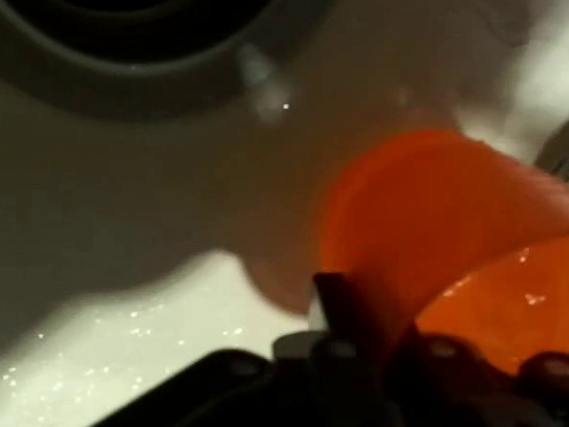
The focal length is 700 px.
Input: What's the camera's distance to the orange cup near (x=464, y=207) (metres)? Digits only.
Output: 0.151
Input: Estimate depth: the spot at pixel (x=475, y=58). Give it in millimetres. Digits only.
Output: 208
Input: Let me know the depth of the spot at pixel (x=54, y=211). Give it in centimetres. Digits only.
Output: 17.8
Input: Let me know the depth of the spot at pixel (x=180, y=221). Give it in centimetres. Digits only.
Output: 19.3
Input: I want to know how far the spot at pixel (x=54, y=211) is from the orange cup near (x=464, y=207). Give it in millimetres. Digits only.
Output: 100
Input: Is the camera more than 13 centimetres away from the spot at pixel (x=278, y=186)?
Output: yep
